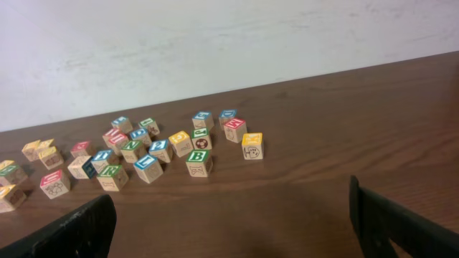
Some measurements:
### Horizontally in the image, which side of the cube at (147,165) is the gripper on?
right

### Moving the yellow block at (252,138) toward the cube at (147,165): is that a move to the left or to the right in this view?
left

